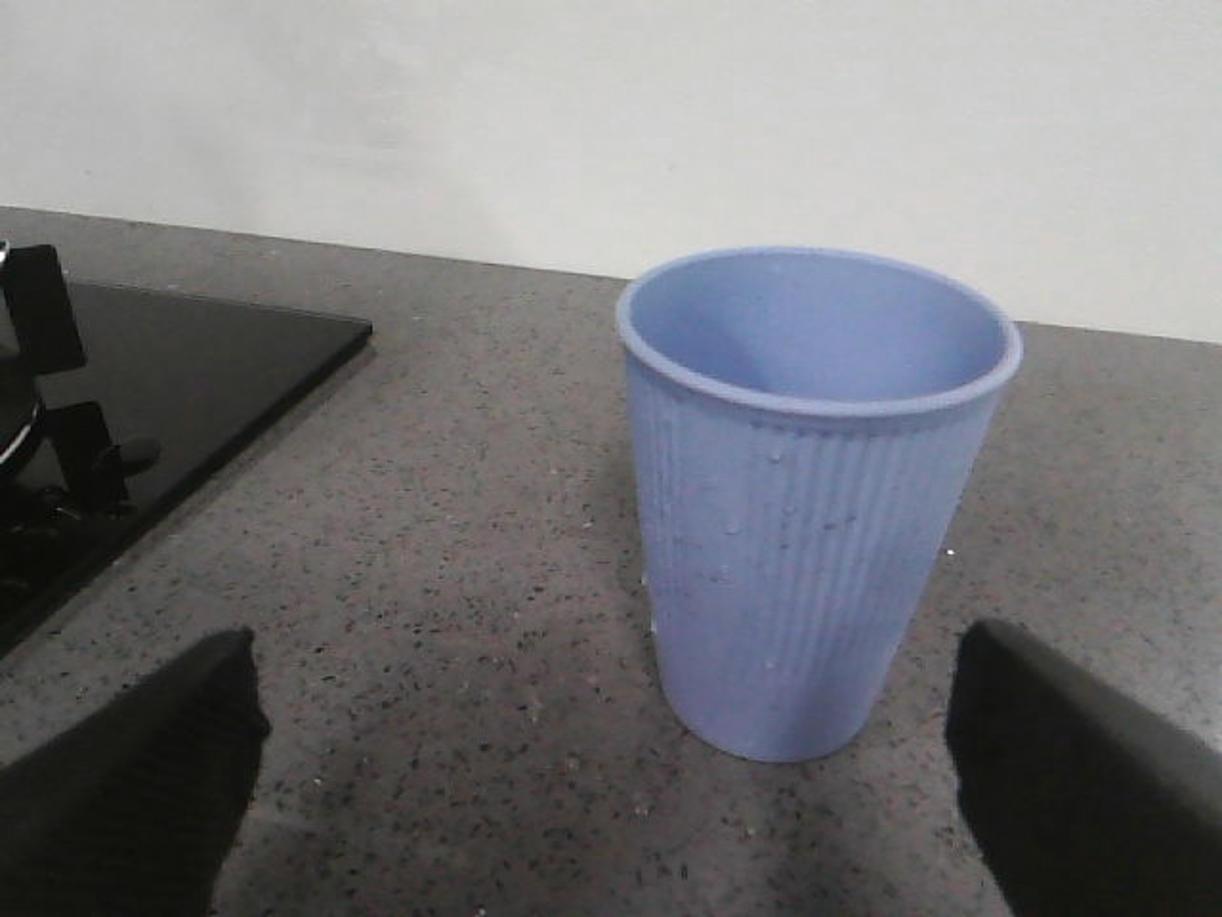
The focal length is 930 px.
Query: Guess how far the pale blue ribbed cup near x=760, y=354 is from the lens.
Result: 238 mm.
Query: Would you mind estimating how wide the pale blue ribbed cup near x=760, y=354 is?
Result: 69 mm.
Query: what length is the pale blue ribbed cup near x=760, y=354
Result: 118 mm.
